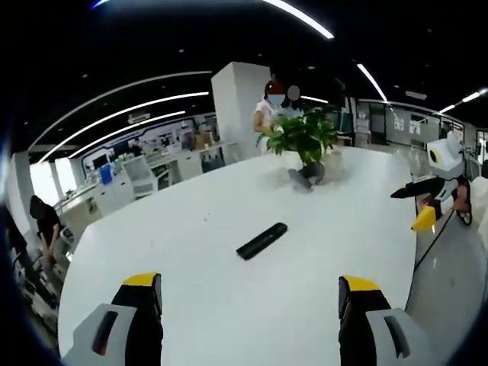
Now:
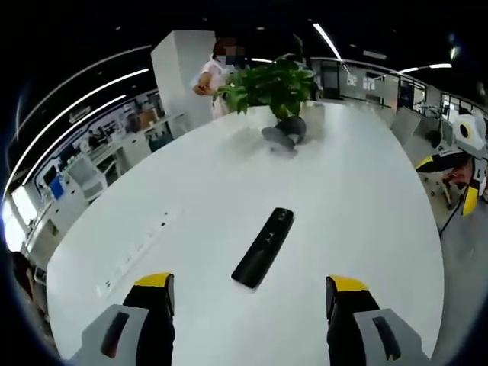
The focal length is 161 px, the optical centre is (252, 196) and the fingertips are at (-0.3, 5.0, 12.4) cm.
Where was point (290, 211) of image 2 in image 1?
[286, 226]
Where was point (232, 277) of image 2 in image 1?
[236, 251]
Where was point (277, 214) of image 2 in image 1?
[278, 226]
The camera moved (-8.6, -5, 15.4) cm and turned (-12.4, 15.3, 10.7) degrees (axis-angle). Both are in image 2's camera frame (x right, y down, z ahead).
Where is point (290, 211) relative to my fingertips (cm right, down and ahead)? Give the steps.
In image 1: (286, 226)
Lens distortion: small
Corrected for the turn = (286, 226) rotated by (12.4, -15.3, -10.7) degrees = (244, 188)
Disparity in x = 244 − 290 = -46 px
Pixels from centre = 244 − 252 = -8 px
Depth = (focal length × move right − pixels from centre × move ahead) / disparity = (161 × (-8.6) − (-8) × 15.4) / (-46) = (-1384.6 − (-123.2)) / (-46) = -1261.4 / (-46) = 27.4 cm
Right of the camera ≈ 6.6 cm
Down from the camera ≈ 2.7 cm
Offset = (right, down, depth) − fingertips = (6.6, 2.7, 27.4) − (-0.3, 5.0, 12.4) = (6.9, -2.3, 15.0) cm
Between the fingers? no
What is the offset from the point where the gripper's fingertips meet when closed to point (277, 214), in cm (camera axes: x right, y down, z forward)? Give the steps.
In image 1: (278, 226)
Lens distortion: small
Corrected for the turn = (278, 226) rotated by (12.4, -15.3, -10.7) degrees = (237, 189)
Disparity in x = 237 − 277 = -40 px
Pixels from centre = 237 − 252 = -15 px
Depth = (focal length × move right − pixels from centre × move ahead) / disparity = (161 × (-8.6) − (-15) × 15.4) / (-40) = (-1384.6 − (-231)) / (-40) = -1153.6 / (-40) = 28.8 cm
Right of the camera ≈ 4.6 cm
Down from the camera ≈ 3.3 cm
Offset = (right, down, depth) − fingertips = (4.6, 3.3, 28.8) − (-0.3, 5.0, 12.4) = (4.9, -1.7, 16.4) cm
Between the fingers? no
